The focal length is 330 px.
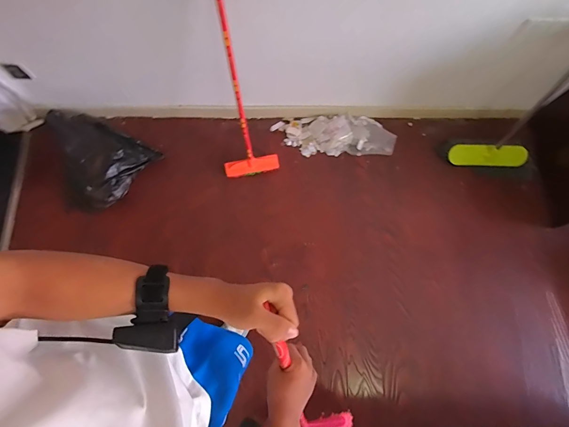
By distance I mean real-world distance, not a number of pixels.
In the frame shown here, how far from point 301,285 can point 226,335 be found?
757 mm

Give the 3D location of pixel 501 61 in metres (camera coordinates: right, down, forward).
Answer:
(0.885, -0.620, 1.356)

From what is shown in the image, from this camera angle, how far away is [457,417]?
1291 millimetres

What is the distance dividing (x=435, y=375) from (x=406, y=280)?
0.38 m

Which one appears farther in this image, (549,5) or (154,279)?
(549,5)

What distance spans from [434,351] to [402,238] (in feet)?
1.57

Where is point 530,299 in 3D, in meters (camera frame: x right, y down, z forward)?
(1.099, 0.386, 1.483)

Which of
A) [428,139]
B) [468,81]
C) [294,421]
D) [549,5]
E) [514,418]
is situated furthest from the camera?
[428,139]

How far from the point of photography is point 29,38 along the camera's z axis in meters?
1.33

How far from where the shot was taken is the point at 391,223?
1.49 metres

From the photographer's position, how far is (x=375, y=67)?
5.105 ft

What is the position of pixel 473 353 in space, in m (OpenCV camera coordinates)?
(0.779, 0.579, 1.369)

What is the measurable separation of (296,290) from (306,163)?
1.984 feet

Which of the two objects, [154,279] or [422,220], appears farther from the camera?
[422,220]

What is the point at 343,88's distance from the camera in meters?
1.64

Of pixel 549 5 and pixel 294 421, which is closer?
pixel 294 421

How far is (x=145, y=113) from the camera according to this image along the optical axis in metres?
1.71

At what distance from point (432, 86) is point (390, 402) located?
1.39 m

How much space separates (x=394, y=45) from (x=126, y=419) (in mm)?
1633

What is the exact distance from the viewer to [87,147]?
1.46 meters

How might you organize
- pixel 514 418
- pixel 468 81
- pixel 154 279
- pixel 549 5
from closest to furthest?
pixel 154 279 → pixel 549 5 → pixel 514 418 → pixel 468 81

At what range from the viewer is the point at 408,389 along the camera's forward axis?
1.34 meters

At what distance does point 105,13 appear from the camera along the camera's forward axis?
1289 millimetres
